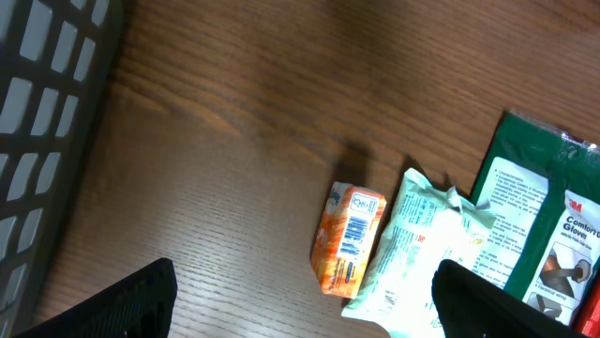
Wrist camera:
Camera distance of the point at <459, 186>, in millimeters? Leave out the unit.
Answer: 266
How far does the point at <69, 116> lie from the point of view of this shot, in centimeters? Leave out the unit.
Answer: 18.7
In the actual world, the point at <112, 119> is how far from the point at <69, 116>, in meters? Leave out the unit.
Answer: 0.050
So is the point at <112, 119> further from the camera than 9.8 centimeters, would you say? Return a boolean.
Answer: true
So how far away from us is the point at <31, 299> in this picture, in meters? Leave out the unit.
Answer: 0.221
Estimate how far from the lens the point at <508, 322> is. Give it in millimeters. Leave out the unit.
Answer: 62
